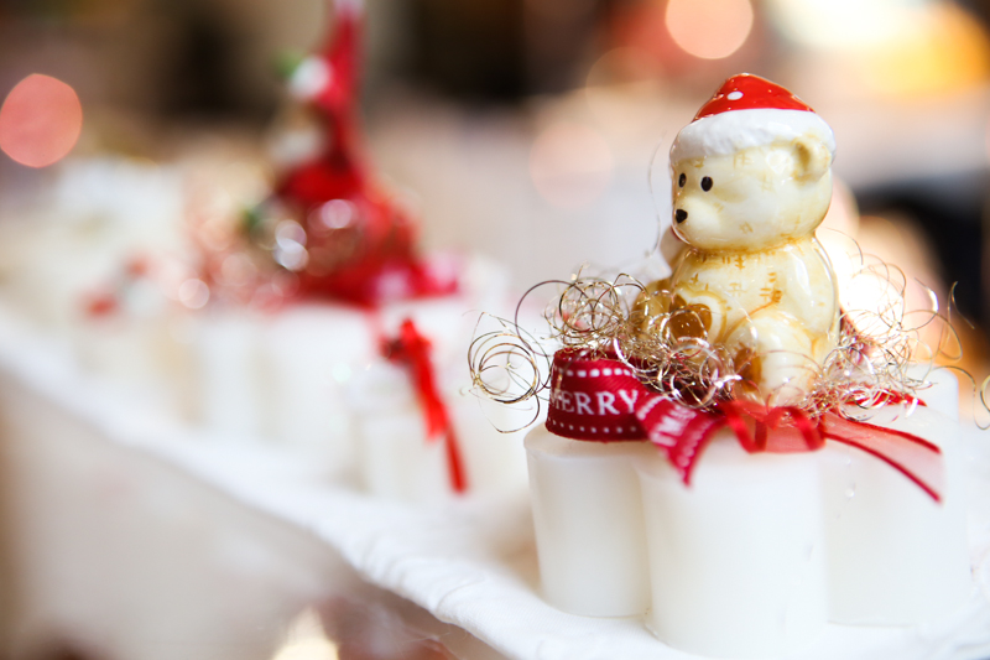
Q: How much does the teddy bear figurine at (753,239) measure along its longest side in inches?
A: Roughly 2.5 in.
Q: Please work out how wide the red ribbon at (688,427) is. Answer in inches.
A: Roughly 0.7 in.
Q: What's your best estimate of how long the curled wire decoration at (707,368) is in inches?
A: Roughly 4.2 in.
